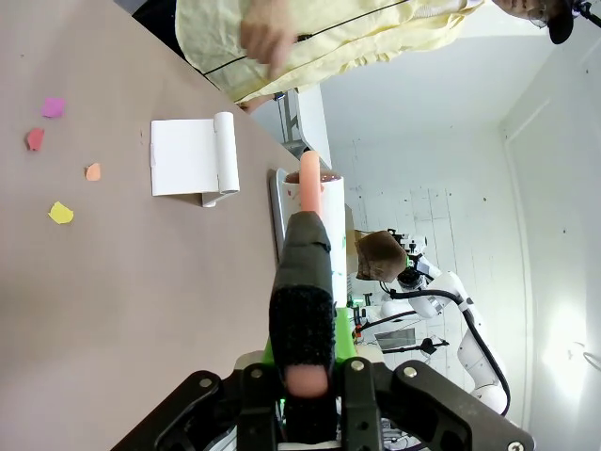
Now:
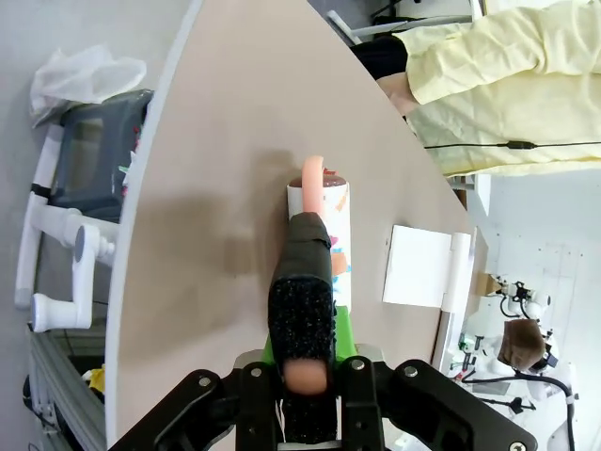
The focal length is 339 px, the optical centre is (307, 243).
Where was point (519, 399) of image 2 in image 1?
[428, 340]
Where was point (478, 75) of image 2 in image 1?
out of view
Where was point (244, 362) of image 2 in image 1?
on the gripper
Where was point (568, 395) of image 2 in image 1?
[460, 303]
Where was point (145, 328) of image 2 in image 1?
out of view
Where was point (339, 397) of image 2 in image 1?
on the gripper
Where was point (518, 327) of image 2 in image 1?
[370, 241]
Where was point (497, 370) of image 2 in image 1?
[388, 313]
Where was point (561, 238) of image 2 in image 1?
[424, 184]
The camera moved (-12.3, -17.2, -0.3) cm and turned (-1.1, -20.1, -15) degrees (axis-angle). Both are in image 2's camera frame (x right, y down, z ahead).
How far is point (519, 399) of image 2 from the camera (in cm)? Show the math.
Match in image 1: (428, 340)
Lens distortion: too large to triangulate
Depth ≈ 217.7 cm
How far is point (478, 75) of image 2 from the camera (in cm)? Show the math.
Match in image 1: out of view, so can't triangulate
Depth ≈ 48.6 cm
